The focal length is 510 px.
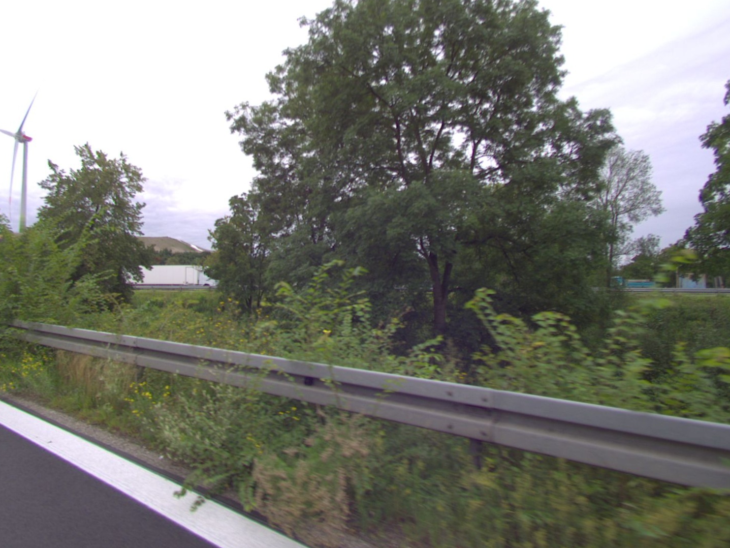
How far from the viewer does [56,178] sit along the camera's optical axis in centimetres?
2974

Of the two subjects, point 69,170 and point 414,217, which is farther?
point 69,170

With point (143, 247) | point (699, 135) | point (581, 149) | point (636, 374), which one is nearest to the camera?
point (581, 149)

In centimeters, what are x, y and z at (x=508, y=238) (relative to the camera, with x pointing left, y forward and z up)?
(-501, 1848, 122)

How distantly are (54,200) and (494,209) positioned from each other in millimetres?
26522

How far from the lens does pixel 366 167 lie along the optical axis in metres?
15.3

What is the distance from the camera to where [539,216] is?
1631 centimetres

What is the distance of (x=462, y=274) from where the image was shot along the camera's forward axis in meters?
17.7

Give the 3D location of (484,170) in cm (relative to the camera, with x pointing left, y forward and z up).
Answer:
(-358, 1580, 306)

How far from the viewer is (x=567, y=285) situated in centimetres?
1622

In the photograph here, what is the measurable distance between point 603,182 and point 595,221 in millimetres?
5784

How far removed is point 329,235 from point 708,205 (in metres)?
12.6

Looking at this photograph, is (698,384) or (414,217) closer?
(414,217)

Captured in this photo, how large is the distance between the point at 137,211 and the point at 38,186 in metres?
6.04

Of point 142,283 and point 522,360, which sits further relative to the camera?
point 142,283

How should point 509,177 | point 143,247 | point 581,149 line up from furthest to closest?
point 143,247 > point 581,149 > point 509,177

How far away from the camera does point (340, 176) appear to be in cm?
1533

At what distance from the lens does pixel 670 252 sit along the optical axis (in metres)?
17.9

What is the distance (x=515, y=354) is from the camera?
55.3 ft

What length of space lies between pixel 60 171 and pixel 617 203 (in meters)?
31.0

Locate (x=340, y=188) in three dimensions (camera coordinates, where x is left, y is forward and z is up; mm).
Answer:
(899, 18044, 2974)

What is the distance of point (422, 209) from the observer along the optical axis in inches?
480

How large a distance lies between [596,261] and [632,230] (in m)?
1.35
